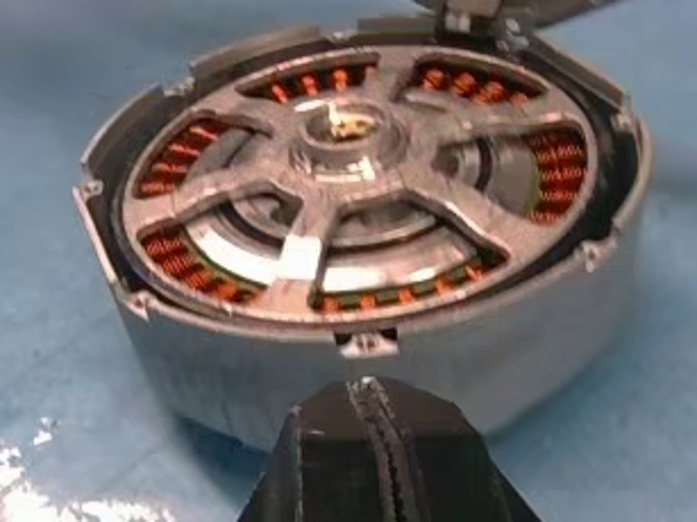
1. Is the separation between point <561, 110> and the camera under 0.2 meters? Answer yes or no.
yes
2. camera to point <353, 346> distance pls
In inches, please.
Close to 5.0 inches.
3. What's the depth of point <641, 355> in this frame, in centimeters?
Approximately 16.6 centimeters.
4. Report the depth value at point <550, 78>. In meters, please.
Its depth is about 0.179 meters.
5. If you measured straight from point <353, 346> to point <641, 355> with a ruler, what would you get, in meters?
About 0.064 meters, straight-line.
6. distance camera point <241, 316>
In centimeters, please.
It's roughly 13.3 centimeters from the lens.
